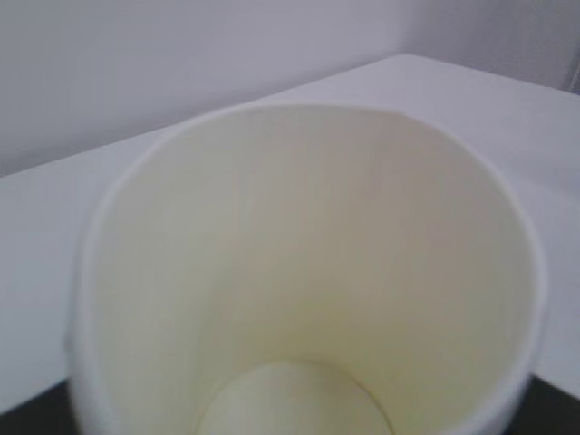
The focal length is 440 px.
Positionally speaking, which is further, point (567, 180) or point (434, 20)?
point (434, 20)

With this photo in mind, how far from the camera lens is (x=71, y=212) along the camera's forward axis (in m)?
0.294

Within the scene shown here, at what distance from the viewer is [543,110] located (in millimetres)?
532

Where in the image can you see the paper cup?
[309, 273]

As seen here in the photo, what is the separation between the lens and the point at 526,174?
38.6 cm

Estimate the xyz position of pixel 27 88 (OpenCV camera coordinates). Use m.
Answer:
(-0.189, -0.082, 0.324)

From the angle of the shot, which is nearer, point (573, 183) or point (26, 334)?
point (26, 334)

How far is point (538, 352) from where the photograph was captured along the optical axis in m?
0.209

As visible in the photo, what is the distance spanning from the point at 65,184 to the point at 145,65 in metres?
0.127

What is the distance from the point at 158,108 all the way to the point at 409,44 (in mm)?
455

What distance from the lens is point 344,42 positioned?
0.580 metres

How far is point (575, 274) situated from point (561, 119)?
303 millimetres

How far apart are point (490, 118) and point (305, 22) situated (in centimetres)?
23.2

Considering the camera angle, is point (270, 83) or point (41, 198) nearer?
point (41, 198)

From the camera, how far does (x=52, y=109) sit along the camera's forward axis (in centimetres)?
34.4

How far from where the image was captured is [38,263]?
0.826 ft

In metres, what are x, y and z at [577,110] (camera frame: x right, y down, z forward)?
(0.346, -0.112, 0.541)

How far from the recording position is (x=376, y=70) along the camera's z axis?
24.66 inches
